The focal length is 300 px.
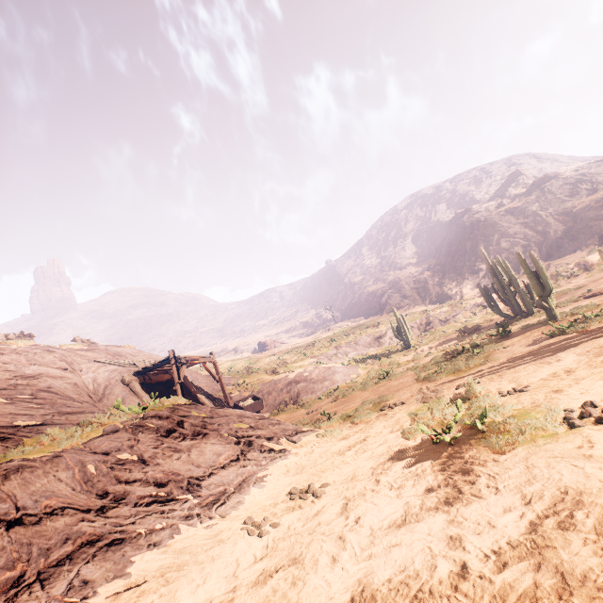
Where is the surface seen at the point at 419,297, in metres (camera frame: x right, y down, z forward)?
(22.48, -0.81, 57.31)

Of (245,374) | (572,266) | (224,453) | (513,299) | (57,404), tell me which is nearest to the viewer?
(224,453)

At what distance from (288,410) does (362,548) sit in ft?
51.1

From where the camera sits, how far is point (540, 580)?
2.31 meters

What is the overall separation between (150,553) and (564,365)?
9.18 metres

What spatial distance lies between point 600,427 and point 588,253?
45143 mm

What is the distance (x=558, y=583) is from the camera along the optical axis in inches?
88.3

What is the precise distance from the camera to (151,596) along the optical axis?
3469 millimetres

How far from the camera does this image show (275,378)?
2184cm

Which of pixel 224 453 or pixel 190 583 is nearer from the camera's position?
pixel 190 583

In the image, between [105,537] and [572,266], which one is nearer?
[105,537]

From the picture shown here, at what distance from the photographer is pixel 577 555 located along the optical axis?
238 centimetres

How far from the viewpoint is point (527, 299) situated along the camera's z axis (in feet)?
60.2

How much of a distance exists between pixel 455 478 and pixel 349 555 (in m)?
1.80

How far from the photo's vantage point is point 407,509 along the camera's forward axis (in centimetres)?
388

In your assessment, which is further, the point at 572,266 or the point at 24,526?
the point at 572,266

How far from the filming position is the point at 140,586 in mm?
3658

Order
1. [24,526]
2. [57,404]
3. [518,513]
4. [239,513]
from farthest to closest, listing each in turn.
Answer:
[57,404] > [239,513] > [24,526] > [518,513]

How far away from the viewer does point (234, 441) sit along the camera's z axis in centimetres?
764

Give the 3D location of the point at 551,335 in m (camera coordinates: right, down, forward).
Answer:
(8.85, 1.22, 10.67)

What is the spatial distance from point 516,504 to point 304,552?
2532mm

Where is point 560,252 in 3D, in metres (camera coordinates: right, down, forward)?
(36.11, -6.91, 42.09)

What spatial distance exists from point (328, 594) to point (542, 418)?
3.90m
